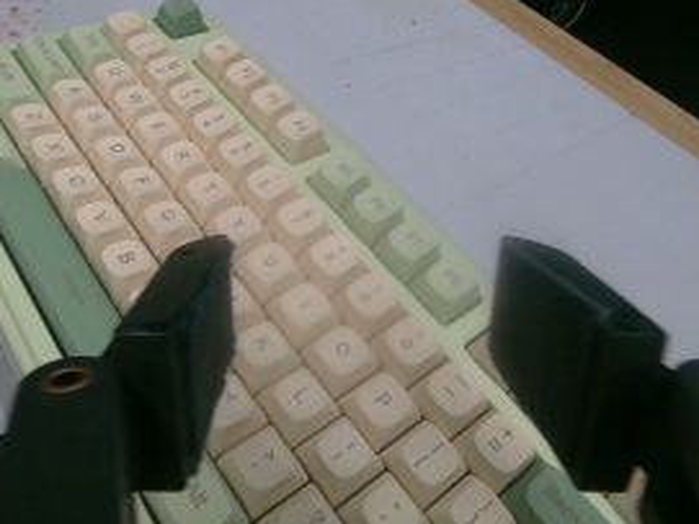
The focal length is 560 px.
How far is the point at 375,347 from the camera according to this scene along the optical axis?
17.2 centimetres

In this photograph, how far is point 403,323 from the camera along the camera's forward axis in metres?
0.173

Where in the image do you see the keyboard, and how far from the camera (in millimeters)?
(161, 120), 211 millimeters

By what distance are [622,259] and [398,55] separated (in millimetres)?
179

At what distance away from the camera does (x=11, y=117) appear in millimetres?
197

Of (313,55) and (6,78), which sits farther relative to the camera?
(313,55)

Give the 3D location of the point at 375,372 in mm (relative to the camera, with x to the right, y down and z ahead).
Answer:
(7, 33, 167)

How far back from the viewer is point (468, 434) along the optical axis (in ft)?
0.520

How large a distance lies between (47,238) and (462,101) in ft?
0.810

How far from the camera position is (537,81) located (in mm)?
373

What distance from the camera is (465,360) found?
176mm

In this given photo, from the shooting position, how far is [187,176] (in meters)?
0.200

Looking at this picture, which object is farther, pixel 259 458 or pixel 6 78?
pixel 6 78

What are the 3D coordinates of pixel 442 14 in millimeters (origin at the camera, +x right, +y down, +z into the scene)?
(66, -178, 406)

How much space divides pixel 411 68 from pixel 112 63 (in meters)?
0.185

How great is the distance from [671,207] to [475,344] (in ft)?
0.658

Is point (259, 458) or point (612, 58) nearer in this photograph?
point (259, 458)

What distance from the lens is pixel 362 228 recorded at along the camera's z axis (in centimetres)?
19.8
